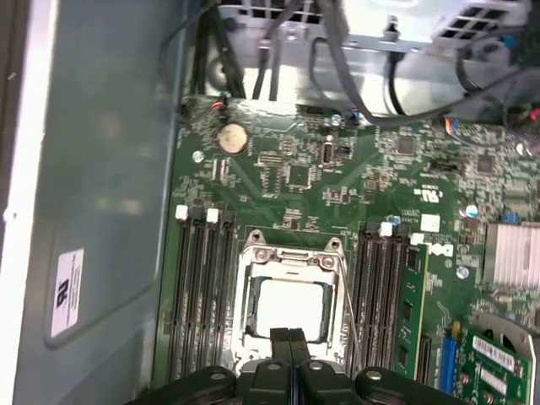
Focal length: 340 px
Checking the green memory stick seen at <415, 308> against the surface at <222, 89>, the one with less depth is the green memory stick seen at <415, 308>.
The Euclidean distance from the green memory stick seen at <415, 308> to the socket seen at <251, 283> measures eleven centimetres.
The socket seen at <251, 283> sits twenty-three centimetres from the camera.
